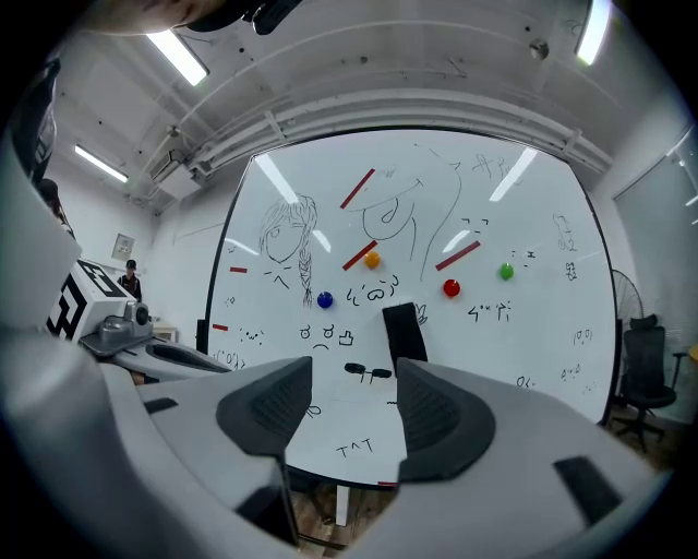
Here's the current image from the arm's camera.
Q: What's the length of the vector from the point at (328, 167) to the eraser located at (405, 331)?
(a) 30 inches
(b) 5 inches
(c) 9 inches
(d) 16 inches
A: (d) 16 inches
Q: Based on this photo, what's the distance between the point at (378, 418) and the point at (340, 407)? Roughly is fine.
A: 3 inches
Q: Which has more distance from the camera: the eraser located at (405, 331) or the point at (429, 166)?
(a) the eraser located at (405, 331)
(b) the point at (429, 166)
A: (b) the point at (429, 166)
